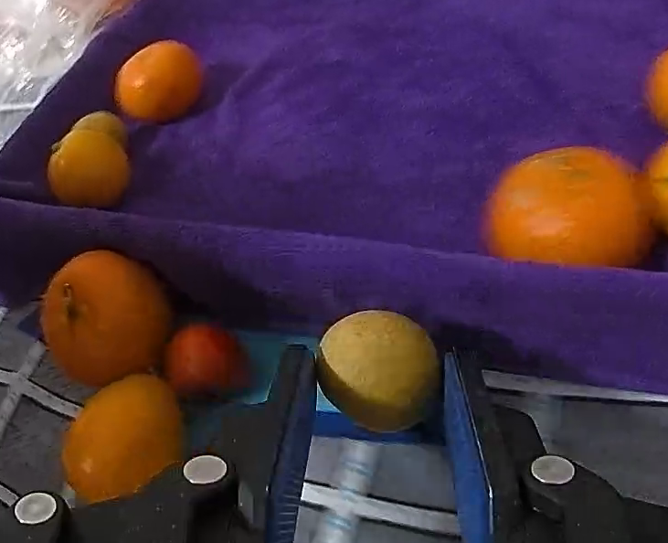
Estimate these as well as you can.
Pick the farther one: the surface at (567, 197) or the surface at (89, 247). the surface at (89, 247)
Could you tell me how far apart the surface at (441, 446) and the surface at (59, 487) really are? 119 millimeters
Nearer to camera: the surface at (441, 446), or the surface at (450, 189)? the surface at (441, 446)
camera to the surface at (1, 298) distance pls 214 millimeters
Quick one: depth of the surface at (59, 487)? 157 millimeters
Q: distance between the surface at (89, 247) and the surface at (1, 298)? 77 millimeters
